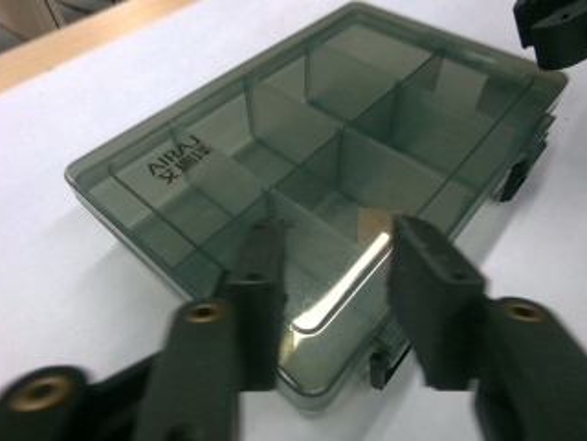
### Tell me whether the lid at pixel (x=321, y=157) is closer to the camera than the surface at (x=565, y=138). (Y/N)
Y

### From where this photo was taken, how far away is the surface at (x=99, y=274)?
18.6 centimeters, roughly.

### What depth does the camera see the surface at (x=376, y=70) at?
Depth: 20.7 centimeters.

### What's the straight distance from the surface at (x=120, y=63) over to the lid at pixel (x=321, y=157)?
That's roughly 20.5 centimeters.

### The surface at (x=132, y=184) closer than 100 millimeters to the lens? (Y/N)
N

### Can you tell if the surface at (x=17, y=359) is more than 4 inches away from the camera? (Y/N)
Y

